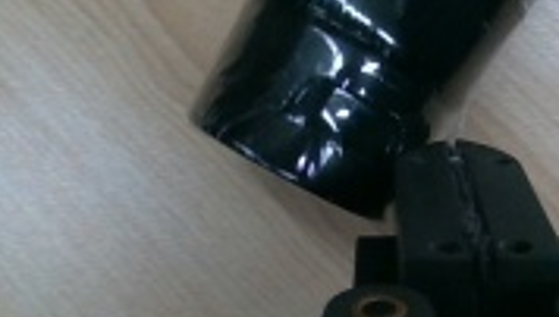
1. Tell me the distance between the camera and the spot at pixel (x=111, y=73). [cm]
14.6
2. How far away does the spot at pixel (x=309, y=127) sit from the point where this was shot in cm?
10.4
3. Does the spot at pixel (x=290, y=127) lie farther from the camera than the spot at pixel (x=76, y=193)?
Nope.
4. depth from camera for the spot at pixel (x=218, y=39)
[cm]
14.0
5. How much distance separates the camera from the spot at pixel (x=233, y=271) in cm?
14.3
